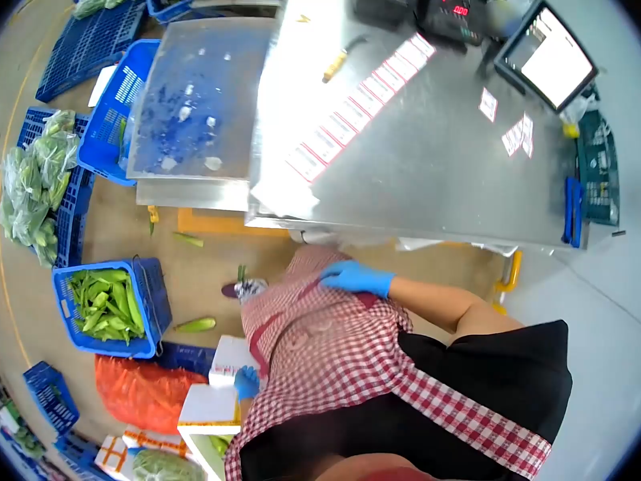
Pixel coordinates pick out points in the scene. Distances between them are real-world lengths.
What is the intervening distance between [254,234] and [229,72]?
85.1 cm

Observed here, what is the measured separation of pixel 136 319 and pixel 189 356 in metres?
0.378

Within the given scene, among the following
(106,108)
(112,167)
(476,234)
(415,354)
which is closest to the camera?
(415,354)

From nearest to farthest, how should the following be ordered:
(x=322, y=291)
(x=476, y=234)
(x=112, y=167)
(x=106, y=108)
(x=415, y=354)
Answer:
(x=415, y=354) → (x=322, y=291) → (x=476, y=234) → (x=106, y=108) → (x=112, y=167)

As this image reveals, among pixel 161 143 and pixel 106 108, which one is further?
pixel 106 108

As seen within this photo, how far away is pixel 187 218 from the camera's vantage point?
1.128m

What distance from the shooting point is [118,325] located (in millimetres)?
820

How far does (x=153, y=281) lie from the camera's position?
0.997m

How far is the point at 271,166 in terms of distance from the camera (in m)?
0.447

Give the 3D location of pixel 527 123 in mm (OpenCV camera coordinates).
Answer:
(755, -421, 576)

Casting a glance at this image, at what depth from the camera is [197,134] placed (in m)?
0.593

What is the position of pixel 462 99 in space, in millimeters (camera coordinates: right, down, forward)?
(395, -387, 518)

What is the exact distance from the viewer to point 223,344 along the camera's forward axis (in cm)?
102.4

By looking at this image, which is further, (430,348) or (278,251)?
(278,251)

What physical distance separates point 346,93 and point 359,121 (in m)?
0.071

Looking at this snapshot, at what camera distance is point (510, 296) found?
1.610 meters

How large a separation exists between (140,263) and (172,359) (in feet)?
1.855

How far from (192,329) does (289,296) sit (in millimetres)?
866

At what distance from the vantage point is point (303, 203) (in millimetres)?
451

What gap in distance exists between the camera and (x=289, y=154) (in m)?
0.450

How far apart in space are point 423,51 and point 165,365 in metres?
1.693

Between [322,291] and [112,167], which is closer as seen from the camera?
[322,291]

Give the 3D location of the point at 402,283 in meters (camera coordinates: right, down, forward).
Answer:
(0.139, 0.072, 0.396)
